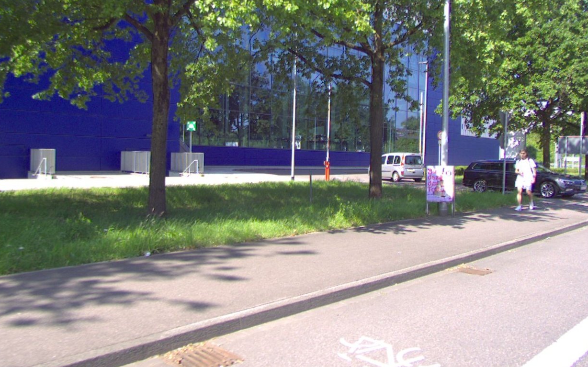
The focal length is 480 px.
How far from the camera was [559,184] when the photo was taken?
19841 mm

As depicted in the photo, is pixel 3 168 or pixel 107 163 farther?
pixel 107 163

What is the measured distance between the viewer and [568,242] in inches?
389

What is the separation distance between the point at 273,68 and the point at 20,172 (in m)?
13.0

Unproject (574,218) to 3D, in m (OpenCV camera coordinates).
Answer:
(7.06, 0.84, 13.05)

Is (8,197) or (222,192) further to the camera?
(222,192)

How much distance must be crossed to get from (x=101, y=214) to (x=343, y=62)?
404 inches

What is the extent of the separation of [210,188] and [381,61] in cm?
765

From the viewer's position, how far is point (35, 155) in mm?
20719

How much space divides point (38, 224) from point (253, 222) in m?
3.72

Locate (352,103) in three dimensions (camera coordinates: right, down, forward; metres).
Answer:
(2.24, -3.01, 18.76)

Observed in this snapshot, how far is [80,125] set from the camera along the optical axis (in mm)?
23041

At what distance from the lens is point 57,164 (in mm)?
22305

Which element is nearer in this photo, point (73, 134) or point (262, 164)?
point (73, 134)

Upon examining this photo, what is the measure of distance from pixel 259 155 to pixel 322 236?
33863 mm

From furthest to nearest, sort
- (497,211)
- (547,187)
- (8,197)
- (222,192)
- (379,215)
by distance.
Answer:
(547,187)
(222,192)
(497,211)
(8,197)
(379,215)

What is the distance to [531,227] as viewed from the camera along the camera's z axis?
1115cm

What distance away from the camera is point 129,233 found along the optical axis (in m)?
6.99

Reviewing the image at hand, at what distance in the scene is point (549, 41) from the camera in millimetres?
29582

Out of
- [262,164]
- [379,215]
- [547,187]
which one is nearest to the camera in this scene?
[379,215]

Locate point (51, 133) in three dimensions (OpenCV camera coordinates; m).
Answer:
(-11.85, -2.32, 21.99)

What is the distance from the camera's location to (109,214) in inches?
450

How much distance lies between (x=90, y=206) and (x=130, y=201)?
129cm
